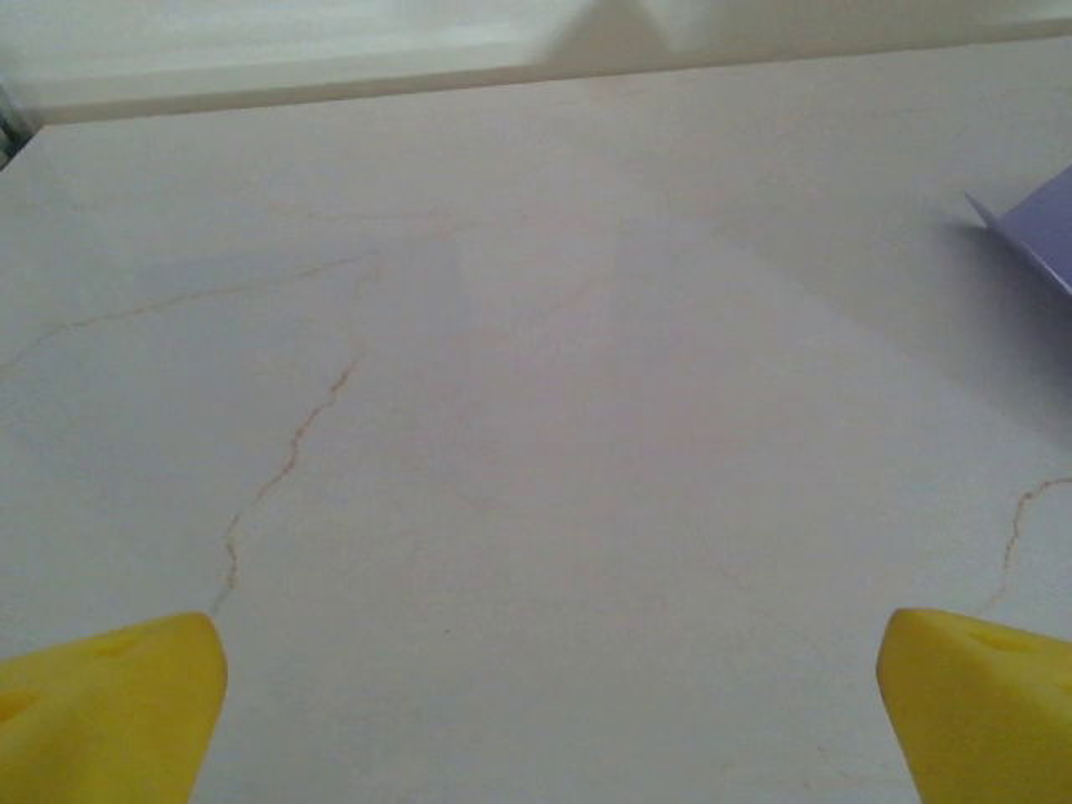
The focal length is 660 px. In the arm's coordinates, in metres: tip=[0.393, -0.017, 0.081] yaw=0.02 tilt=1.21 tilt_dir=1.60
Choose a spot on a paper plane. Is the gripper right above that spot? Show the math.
Paper plane: at (1035, 223)
Where the gripper would land: (560, 777)
Gap right in the picture ≈ 0.190 m
Gap up in the picture ≈ 0.183 m
Picture right, in the arm's axes = (cos(yaw), sin(yaw)) = (cos(0.02), sin(0.02)) = (1.000, 0.020)
Picture up, in the arm's axes = (-sin(yaw), cos(yaw)) = (-0.020, 1.000)
Move = gap right * picture right + gap up * picture up = 0.190 * (1.000, 0.020) + 0.183 * (-0.020, 1.000) = (0.186, 0.187) m
Goal = tip + move = (0.393, -0.017) + (0.186, 0.187) = (0.579, 0.170) m
Length of the move = sqrt(0.186^2 + 0.187^2) = 0.264 m
Lined up (within 0.02 m)? 0.264 >= 0.02, so no
